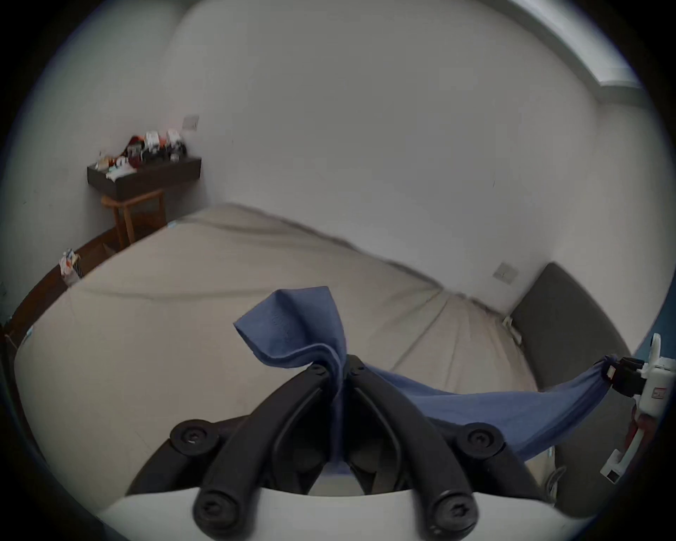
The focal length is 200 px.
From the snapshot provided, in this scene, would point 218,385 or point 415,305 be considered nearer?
point 218,385

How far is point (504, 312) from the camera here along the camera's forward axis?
40.34 inches

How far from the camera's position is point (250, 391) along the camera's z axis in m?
0.348

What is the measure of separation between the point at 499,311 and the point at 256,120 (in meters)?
1.843

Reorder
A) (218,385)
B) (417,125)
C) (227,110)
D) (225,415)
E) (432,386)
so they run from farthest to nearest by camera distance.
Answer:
(227,110) > (417,125) > (432,386) > (218,385) > (225,415)

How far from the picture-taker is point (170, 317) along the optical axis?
0.398m

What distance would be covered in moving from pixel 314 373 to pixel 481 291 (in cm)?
126.4

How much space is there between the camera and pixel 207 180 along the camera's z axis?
102.7 centimetres

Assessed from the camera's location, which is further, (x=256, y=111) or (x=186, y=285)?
(x=256, y=111)

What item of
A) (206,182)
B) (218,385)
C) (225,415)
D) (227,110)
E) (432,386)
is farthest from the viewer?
(206,182)

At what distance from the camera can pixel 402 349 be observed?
1.891 ft

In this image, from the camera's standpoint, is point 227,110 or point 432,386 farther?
point 227,110

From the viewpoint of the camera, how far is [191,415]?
25.3 centimetres

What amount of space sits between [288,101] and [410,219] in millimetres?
852

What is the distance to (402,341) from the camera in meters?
0.606

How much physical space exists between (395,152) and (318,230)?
55.8 centimetres

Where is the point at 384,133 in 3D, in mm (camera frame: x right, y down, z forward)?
(204, -613, 740)

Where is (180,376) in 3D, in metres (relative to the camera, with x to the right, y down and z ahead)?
(-0.340, 0.226, 0.303)

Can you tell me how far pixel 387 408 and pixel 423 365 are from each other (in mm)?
594

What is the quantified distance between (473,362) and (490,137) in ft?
3.236

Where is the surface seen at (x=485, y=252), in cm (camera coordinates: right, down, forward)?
(79.3, -10.4, 88.9)

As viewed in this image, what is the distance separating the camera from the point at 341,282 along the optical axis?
76.8 cm

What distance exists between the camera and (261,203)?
1044 mm
